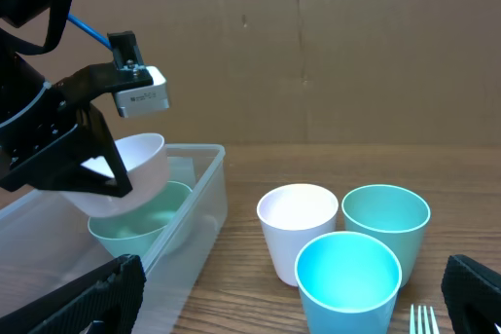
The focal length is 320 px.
For the container located at (42,250) and the fork located at (433,318), which is closer to the gripper's fingertips? Return JSON.
=> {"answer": "fork"}
Seen in this image, does the gripper lie left or right of the bowl located at (141,148)? Return JSON.
=> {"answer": "right"}
Vertically in the frame, which direction is the fork located at (433,318) from the bowl located at (141,148): down or up? Return JSON.
=> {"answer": "down"}
